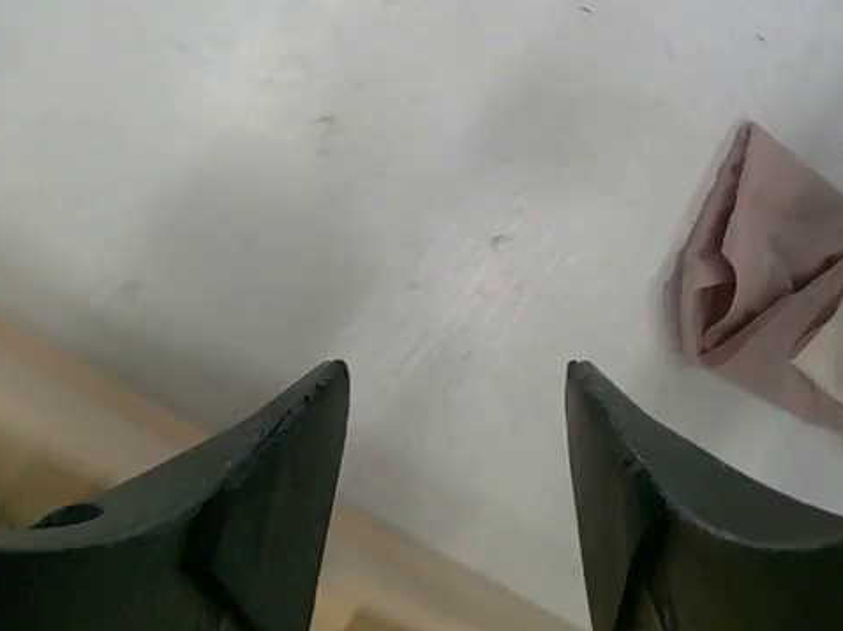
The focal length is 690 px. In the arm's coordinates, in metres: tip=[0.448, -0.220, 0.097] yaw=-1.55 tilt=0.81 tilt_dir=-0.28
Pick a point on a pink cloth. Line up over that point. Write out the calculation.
Pink cloth: at (780, 242)
Going straight down, the gripper lands at: (394, 313)
Offset right in the picture ≈ 0.152 m
Offset up in the picture ≈ 0.021 m
Picture right, in the arm's axes = (cos(yaw), sin(yaw)) = (cos(-1.55), sin(-1.55)) = (0.021, -1.000)
Picture up, in the arm's axes = (-sin(yaw), cos(yaw)) = (1.000, 0.021)
Move = offset right * picture right + offset up * picture up = 0.152 * (0.021, -1.000) + 0.021 * (1.000, 0.021) = (0.024, -0.152) m
New position = tip + move = (0.448, -0.220) + (0.024, -0.152) = (0.472, -0.372) m
Length of the move = sqrt(0.024^2 + (-0.152)^2) = 0.154 m
Lined up already (within 0.02 m)? 0.154 >= 0.02, so no
